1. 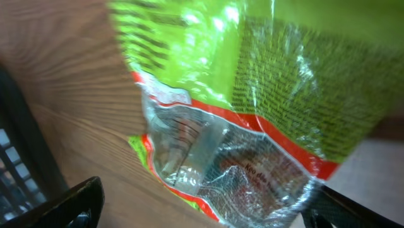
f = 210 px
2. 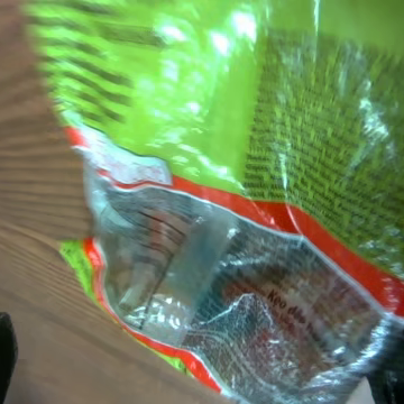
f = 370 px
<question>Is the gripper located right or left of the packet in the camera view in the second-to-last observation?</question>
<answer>left</answer>
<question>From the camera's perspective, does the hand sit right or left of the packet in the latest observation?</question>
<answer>left</answer>
